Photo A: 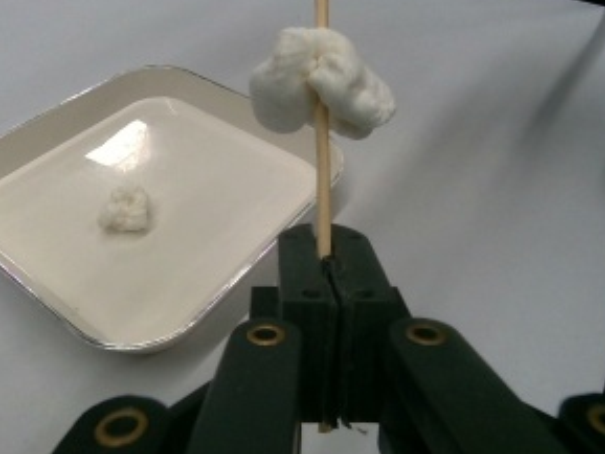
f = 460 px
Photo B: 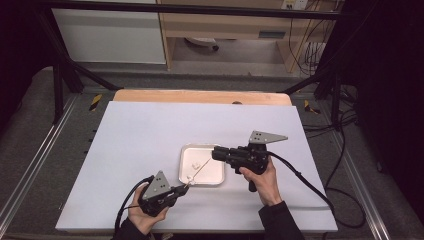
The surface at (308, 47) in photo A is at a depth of 4 inches.
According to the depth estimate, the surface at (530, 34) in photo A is 15 inches from the camera.
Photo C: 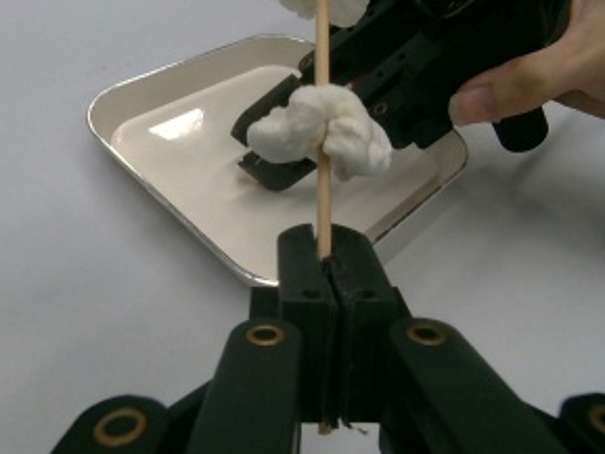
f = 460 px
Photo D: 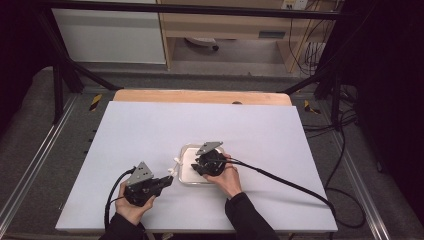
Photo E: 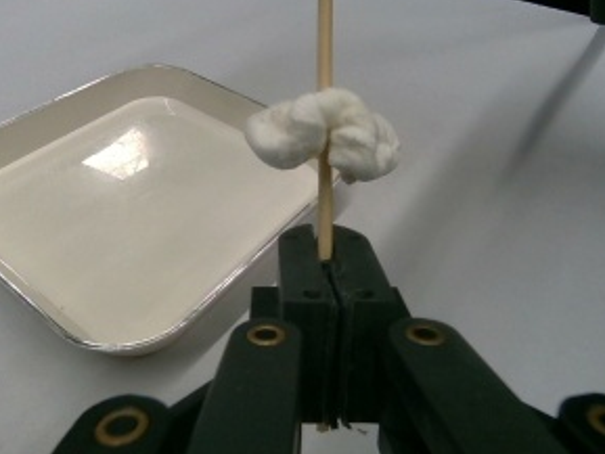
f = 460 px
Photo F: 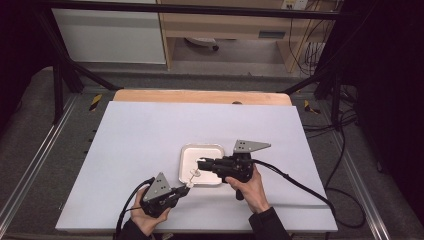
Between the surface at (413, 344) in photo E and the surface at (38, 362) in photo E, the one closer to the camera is the surface at (413, 344) in photo E.
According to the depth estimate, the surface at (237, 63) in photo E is 12 inches from the camera.
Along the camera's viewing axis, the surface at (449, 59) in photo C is 7 inches out.
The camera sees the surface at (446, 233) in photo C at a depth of 9 inches.
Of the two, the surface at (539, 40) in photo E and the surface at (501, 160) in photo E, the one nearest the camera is the surface at (501, 160) in photo E.
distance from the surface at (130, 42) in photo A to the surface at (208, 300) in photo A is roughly 9 inches
